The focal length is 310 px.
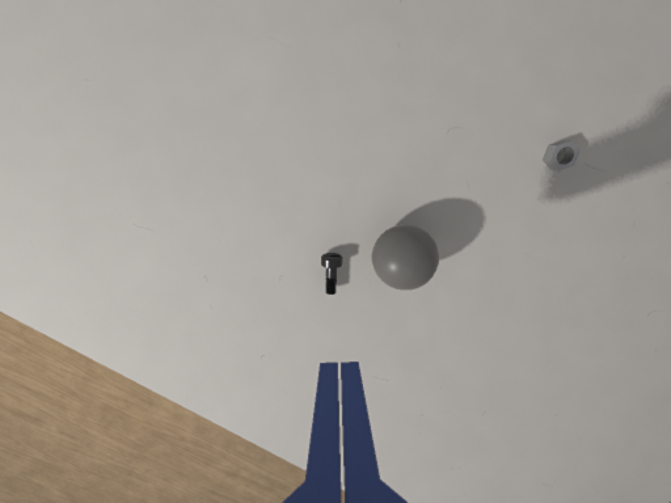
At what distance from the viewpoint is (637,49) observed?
0.597 ft

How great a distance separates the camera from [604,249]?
0.224 metres

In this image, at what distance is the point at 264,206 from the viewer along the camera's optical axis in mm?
213

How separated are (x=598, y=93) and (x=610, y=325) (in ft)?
0.573

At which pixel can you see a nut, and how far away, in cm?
(568, 157), 19.9 cm

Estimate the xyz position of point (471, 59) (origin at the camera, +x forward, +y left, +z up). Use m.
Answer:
(0.184, -0.080, 0.113)

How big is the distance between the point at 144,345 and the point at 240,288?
0.318 ft

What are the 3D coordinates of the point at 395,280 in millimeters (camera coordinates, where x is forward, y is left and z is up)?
(190, -36, -18)

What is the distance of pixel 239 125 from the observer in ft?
0.641

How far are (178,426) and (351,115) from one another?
126.5 centimetres

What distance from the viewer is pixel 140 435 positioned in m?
1.103

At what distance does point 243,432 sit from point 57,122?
27.7 centimetres

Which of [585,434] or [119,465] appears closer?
[585,434]

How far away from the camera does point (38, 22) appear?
17.7cm

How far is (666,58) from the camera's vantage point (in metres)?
0.184

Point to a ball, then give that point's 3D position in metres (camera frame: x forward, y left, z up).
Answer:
(405, 257), at (0.182, -0.041, -0.003)

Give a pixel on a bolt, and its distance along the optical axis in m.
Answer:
(332, 265), 0.212 m

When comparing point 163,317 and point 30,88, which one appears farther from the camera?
point 163,317

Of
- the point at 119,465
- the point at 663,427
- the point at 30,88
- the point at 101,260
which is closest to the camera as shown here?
the point at 30,88

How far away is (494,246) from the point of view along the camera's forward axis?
223 mm
